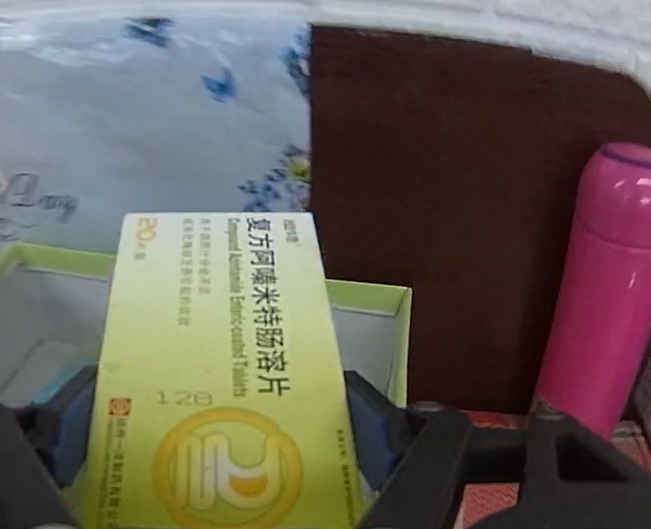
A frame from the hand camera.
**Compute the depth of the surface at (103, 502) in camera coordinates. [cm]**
10.3

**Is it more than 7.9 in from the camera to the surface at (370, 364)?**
yes

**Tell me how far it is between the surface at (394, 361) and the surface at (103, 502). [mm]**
227

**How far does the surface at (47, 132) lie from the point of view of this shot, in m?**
0.325

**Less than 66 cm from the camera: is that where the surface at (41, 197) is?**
yes

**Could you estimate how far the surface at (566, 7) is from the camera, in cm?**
28.2

